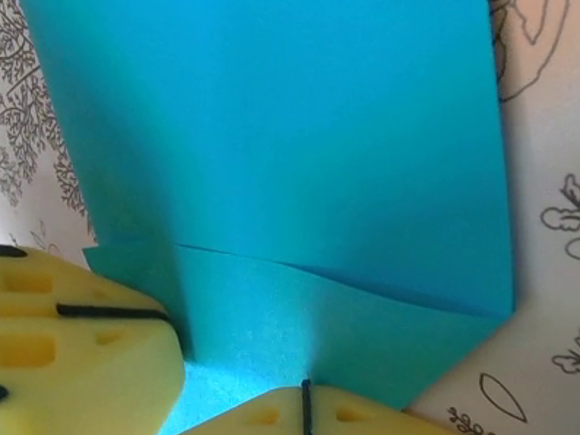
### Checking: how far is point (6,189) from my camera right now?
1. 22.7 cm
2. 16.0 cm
2. 16.0 cm

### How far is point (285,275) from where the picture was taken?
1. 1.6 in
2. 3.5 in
2. 3.5 in

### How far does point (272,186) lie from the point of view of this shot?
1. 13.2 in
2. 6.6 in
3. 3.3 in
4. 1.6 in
3. 3.3 in

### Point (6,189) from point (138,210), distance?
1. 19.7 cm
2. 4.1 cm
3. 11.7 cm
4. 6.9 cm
4. 6.9 cm

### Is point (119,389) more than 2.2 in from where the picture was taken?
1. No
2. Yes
2. Yes

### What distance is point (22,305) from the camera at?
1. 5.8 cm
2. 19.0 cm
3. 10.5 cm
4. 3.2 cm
3. 10.5 cm

